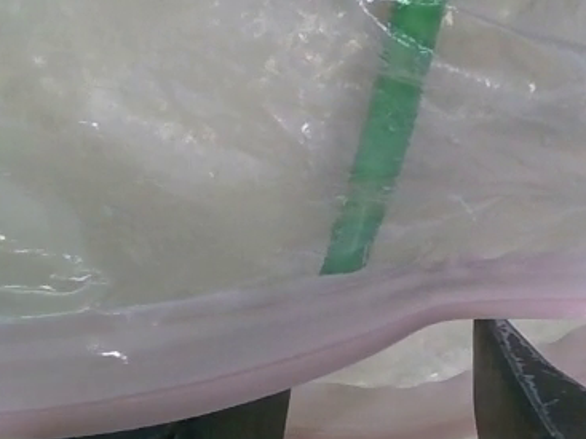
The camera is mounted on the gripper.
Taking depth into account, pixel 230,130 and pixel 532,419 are 15cm apart.
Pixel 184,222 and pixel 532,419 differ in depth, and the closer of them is pixel 532,419.
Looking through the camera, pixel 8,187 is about 21cm away.
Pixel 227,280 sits 22cm from the camera.
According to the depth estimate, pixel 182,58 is 22cm from the camera.
